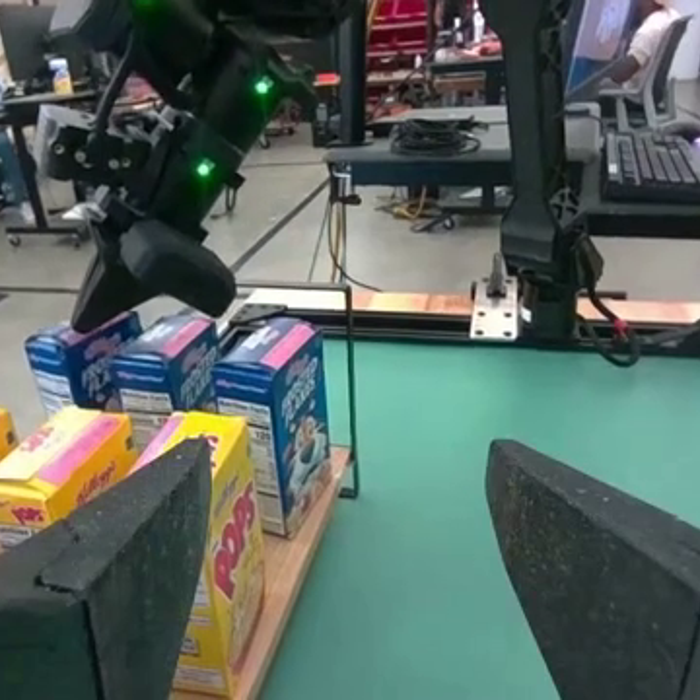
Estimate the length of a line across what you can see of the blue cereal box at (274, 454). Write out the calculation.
True size ~ 13.4 cm
Edges: (265, 324), (280, 534)
Size in the image = sqrt((280 - 265)**2 + (534 - 324)**2) = 211 px
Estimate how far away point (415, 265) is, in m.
3.54
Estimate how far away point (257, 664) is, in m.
0.33
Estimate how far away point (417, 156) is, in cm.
110.0
